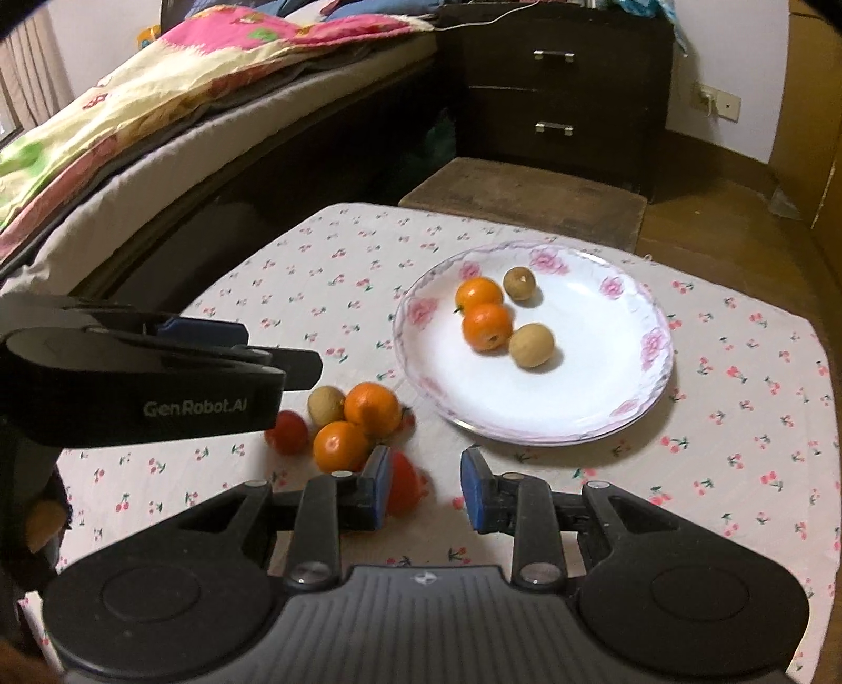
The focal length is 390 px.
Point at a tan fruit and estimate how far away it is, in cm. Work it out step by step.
Pixel: (530, 345)
Endpoints: (511, 356), (552, 334)
Apparent size = √((552 − 511)² + (356 − 334)²) = 47 px
True size ≈ 3.0 cm
Distance from the camera = focal length × true size ÷ apparent size = 390 × 3.0 ÷ 47 = 24.9 cm
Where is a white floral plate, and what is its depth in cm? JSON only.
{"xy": [609, 369], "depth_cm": 24.0}
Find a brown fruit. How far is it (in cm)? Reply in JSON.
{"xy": [519, 283], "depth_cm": 27.9}
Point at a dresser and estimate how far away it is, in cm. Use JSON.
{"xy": [557, 86], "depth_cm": 71.5}
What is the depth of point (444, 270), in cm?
29.5
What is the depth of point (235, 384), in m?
0.101
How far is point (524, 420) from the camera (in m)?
0.227
